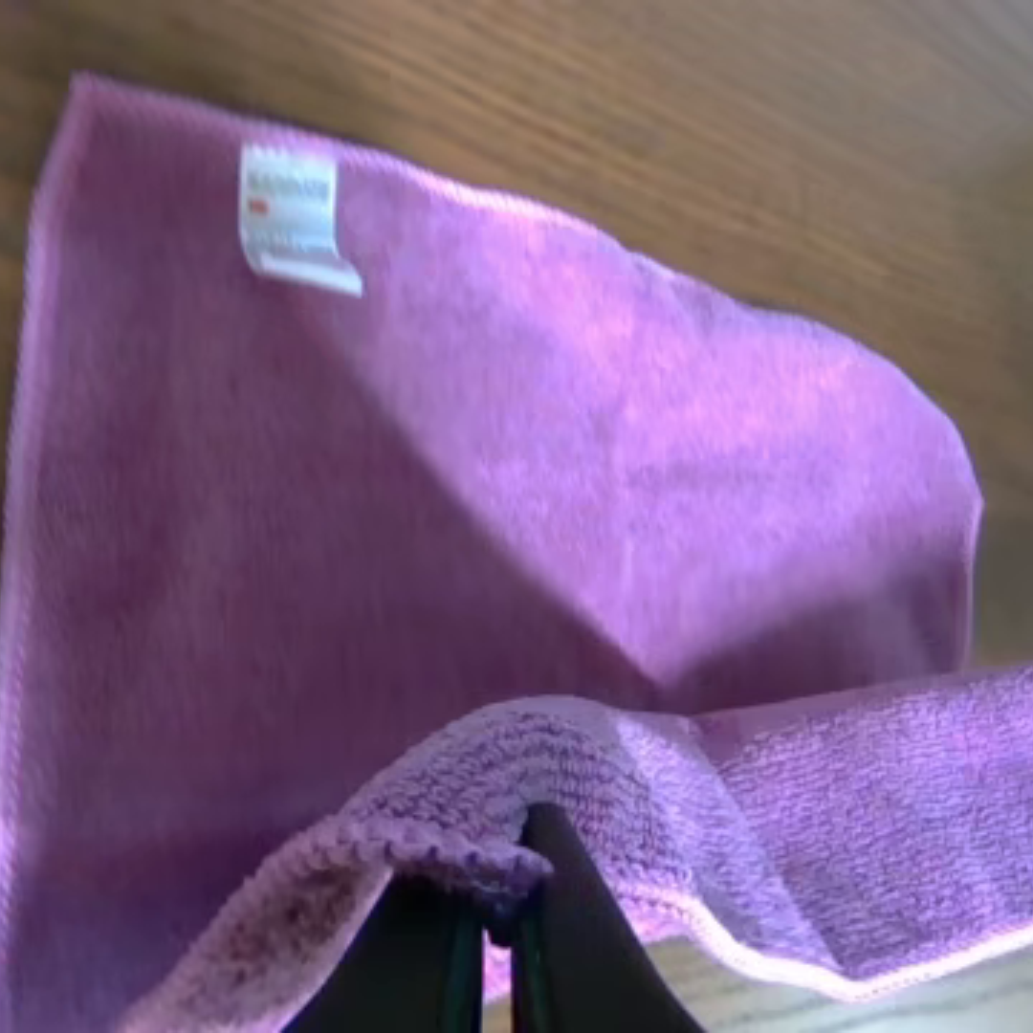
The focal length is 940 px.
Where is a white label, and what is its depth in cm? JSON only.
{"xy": [288, 182], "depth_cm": 19.5}
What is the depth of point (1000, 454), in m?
0.366
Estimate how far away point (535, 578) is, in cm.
22.4
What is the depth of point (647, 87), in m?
0.271
